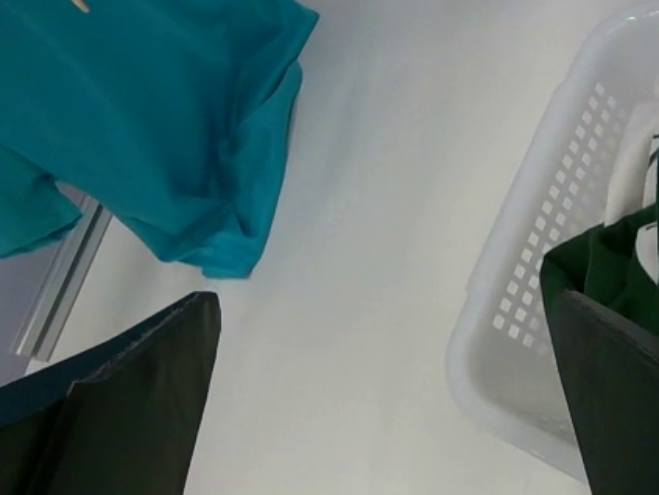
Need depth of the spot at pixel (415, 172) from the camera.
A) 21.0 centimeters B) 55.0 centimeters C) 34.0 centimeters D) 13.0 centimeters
B

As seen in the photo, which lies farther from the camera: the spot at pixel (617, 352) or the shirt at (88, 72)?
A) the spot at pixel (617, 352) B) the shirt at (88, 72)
B

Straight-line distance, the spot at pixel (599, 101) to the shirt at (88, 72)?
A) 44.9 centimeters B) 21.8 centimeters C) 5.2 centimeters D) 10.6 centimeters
A

